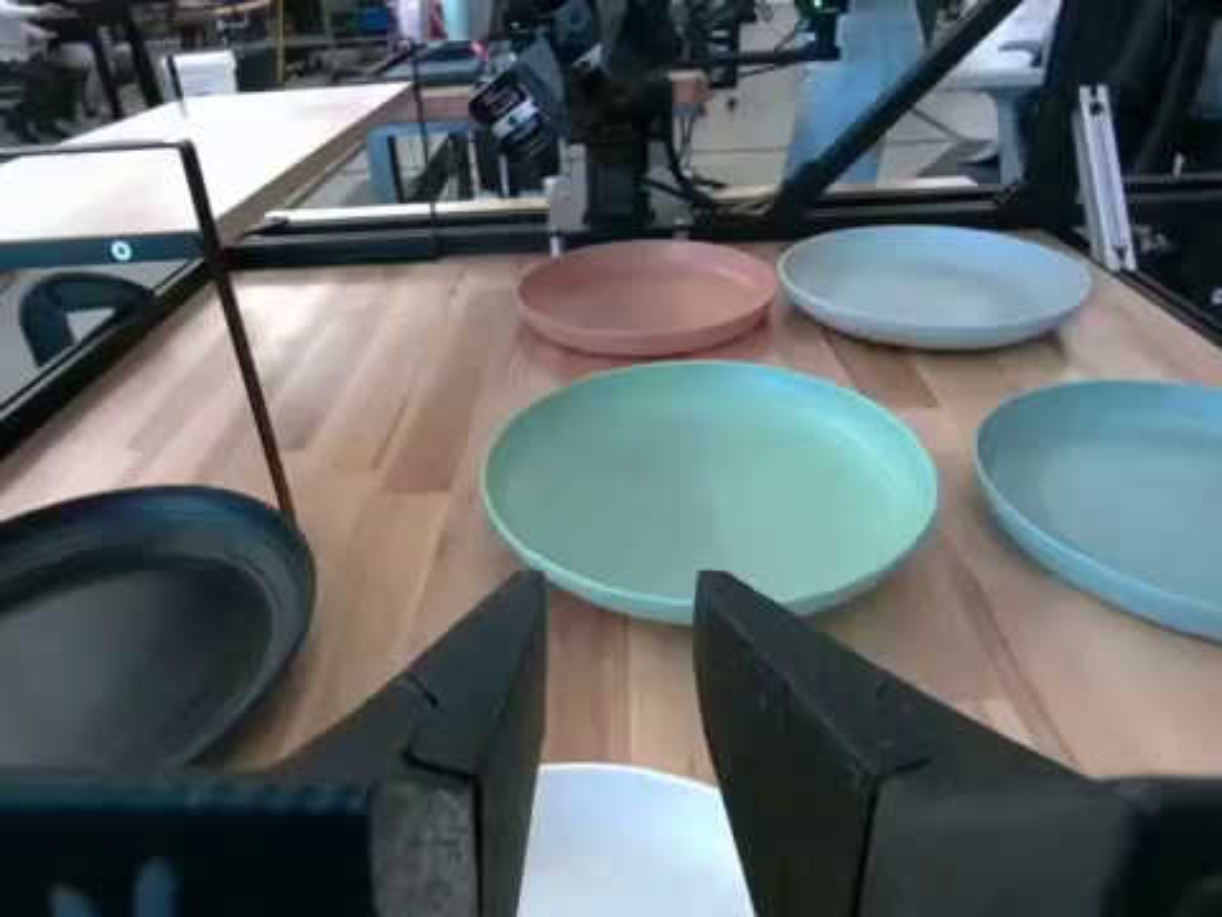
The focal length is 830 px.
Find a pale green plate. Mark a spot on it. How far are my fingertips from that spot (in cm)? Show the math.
Where the fingertips would meet: pixel (631, 609), depth ≈ 11.0 cm
Pale green plate: pixel (688, 467), depth ≈ 42.4 cm
Forward = object depth - fingertip depth = 42.4 - 11.0 = 31.4 cm
Right of the fingertips ≈ 5.8 cm
Down from the fingertips ≈ -1.8 cm
Straight-line distance = sqrt(forward^2 + right^2 + down^2) = sqrt(31.4^2 + 5.8^2 + (-1.8)^2) = 32.0 cm
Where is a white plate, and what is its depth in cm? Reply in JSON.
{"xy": [943, 289], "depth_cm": 59.2}
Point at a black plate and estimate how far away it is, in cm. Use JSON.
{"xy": [82, 640], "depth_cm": 33.8}
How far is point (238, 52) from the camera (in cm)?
425.0
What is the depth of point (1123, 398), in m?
0.425
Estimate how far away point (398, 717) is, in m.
0.067
